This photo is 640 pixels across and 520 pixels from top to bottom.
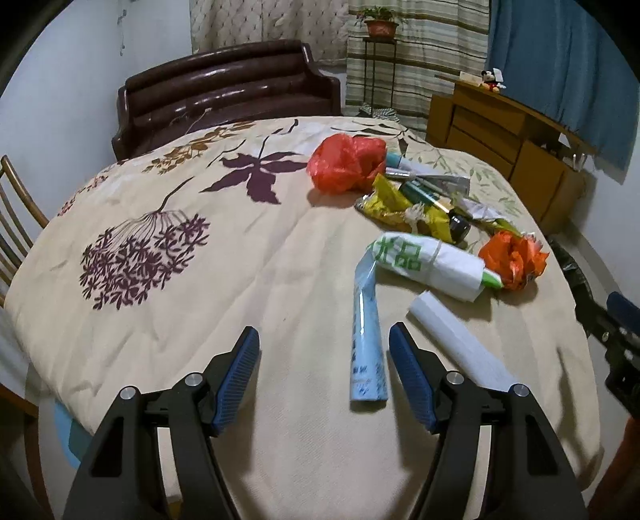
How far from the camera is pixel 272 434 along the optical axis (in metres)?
0.09

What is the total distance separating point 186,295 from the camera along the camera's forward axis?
146 mm

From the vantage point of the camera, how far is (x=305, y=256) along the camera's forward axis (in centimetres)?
16.9

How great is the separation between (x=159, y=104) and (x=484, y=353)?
8.205ft

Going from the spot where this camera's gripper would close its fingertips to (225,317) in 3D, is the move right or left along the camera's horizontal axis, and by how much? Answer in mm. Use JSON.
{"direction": "left", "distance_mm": 58}

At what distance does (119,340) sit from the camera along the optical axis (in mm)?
120

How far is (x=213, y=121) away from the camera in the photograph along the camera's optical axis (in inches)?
56.50

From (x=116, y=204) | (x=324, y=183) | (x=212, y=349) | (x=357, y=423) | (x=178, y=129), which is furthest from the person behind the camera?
(x=178, y=129)

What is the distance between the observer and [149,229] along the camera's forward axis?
193 mm

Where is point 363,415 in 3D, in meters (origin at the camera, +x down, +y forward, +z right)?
(0.069, 0.101, 0.019)

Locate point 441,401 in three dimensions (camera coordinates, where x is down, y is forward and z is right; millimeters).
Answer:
(43, 65, 39)

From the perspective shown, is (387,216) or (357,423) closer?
(357,423)

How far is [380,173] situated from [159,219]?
0.22 meters

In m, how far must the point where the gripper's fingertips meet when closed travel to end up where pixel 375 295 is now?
0.04

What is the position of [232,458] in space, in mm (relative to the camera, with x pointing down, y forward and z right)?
(89, 85, -43)

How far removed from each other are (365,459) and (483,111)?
1809mm

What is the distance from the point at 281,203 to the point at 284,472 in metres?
0.20

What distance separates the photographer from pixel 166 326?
130 millimetres

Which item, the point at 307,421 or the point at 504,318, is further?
the point at 504,318

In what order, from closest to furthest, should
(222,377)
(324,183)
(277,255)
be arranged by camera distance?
1. (222,377)
2. (277,255)
3. (324,183)

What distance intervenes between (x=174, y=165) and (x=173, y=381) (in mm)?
316

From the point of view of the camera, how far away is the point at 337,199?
21.3 centimetres

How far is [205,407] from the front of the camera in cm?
6.4

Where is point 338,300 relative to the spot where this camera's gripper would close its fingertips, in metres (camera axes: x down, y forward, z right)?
(-0.016, 0.015, 0.009)

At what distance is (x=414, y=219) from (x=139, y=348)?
21.0cm

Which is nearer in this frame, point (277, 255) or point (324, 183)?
point (277, 255)

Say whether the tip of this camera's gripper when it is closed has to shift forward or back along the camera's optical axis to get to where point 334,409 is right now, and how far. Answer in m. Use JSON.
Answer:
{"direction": "back", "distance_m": 0.027}
